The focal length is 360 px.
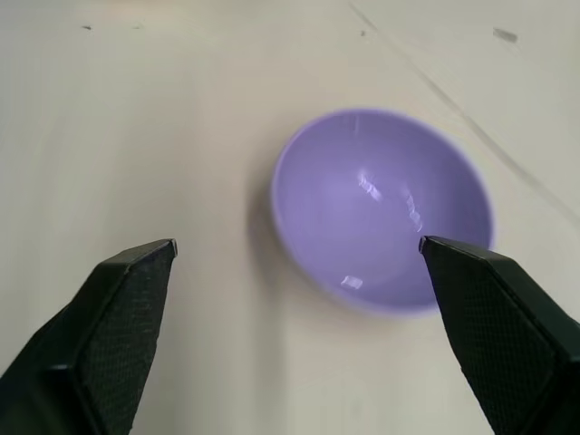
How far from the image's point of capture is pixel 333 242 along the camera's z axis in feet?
0.762

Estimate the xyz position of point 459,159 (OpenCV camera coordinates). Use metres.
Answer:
(0.116, -0.038, 0.237)

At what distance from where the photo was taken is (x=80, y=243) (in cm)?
22.4

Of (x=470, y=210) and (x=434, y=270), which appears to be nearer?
(x=434, y=270)

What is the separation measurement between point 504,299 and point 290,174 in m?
0.167

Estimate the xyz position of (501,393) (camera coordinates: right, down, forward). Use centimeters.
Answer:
(4.2, 3.4, 6.8)

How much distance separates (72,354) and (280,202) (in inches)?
6.64

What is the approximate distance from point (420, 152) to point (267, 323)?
153 mm

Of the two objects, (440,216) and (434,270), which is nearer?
(434,270)

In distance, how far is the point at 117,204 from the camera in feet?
0.779

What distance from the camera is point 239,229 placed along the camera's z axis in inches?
9.41

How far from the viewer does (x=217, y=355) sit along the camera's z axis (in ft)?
0.678

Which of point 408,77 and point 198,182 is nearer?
point 198,182

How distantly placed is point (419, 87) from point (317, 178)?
0.158 meters

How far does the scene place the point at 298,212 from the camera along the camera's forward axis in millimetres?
230

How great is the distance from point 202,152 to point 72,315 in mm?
209

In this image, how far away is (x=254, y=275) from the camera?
0.228 m

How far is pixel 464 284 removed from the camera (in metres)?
0.080

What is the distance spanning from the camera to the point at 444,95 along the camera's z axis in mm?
322

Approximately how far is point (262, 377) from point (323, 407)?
0.127 ft

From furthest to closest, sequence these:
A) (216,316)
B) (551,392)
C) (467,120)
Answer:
(467,120) → (216,316) → (551,392)

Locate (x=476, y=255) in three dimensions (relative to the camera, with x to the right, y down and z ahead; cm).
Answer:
(4.2, 0.8, 7.8)

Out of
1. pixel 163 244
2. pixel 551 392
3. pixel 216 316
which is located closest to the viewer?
pixel 551 392
